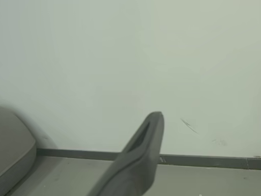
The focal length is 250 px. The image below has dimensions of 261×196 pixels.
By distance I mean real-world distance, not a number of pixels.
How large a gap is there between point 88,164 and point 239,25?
0.82 meters

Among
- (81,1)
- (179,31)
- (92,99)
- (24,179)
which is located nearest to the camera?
(179,31)

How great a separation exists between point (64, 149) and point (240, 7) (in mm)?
901

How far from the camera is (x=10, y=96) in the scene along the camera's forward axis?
3.500 ft

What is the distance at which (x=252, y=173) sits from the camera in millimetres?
648

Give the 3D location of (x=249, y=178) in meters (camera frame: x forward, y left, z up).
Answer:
(0.641, -0.326, -0.226)

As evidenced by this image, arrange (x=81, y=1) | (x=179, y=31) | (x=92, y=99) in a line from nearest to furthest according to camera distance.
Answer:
(x=179, y=31) < (x=81, y=1) < (x=92, y=99)

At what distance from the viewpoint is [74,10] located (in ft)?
2.21

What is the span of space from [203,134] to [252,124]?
0.15m

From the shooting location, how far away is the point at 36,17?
2.494 feet

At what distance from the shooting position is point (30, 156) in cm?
113.1

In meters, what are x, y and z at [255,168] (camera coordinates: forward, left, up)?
(0.645, -0.347, -0.199)

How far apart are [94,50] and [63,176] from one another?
0.58 meters

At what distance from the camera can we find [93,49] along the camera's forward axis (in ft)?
2.36

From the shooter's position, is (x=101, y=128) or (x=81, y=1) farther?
(x=101, y=128)

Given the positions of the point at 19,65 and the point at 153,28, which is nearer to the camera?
the point at 153,28

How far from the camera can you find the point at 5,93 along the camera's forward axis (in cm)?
107.0

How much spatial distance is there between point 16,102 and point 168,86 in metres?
0.66

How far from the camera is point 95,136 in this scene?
96.0cm

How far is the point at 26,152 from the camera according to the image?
1100mm

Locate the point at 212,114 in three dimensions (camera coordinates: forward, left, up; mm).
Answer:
(625, -209, -43)

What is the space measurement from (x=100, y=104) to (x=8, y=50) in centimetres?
33.0

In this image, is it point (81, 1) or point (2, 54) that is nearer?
point (81, 1)
